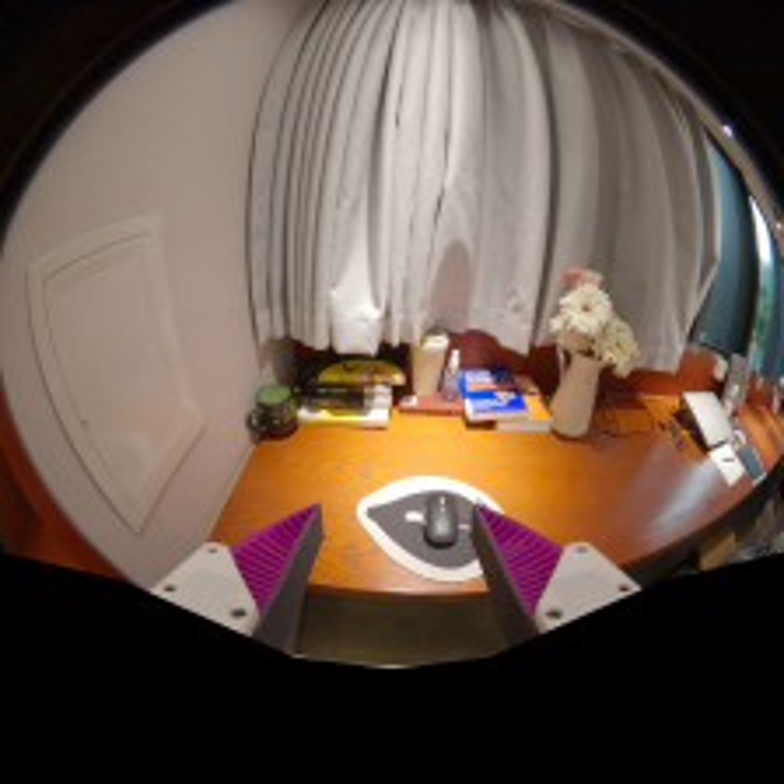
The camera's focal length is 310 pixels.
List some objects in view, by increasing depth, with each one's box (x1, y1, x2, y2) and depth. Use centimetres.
- black computer mouse: [424, 494, 458, 550]; 47.8 cm
- white flower: [595, 315, 637, 378]; 50.5 cm
- white flower: [550, 284, 612, 336]; 50.7 cm
- mouse pad: [357, 476, 500, 581]; 50.7 cm
- dark green mug: [245, 385, 298, 438]; 62.7 cm
- white flower vase: [550, 354, 602, 438]; 65.3 cm
- beige box: [413, 332, 448, 396]; 70.7 cm
- black cable: [598, 388, 654, 438]; 70.8 cm
- small clear bottle: [441, 350, 462, 402]; 72.7 cm
- blue book: [462, 364, 528, 420]; 74.2 cm

